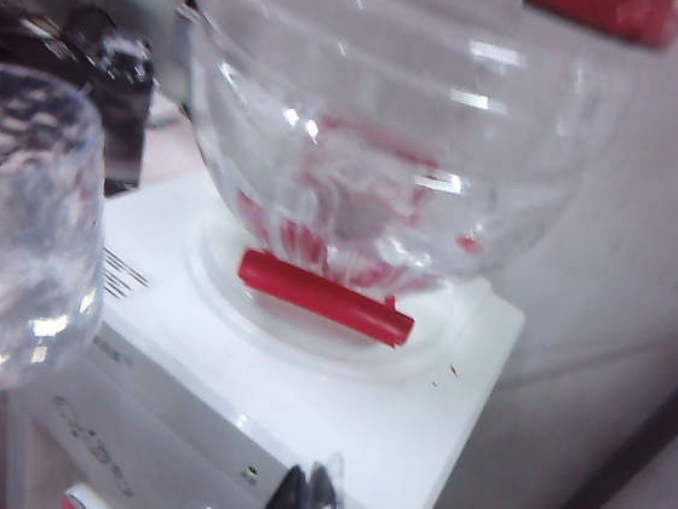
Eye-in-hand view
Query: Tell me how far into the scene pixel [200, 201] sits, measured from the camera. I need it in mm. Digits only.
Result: 435
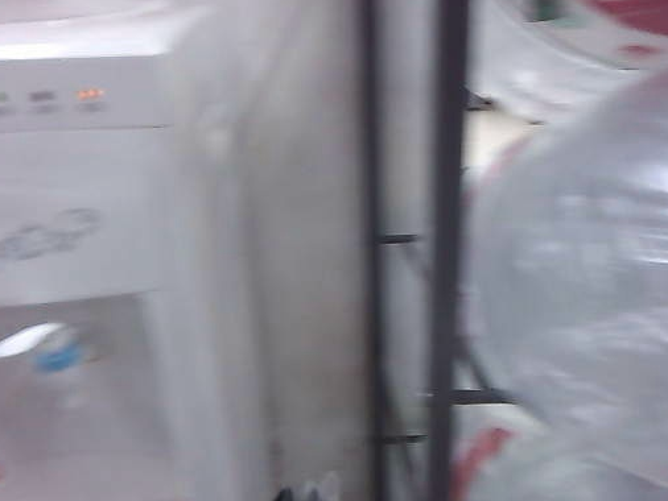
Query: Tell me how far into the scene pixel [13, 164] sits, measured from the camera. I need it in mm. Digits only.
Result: 347
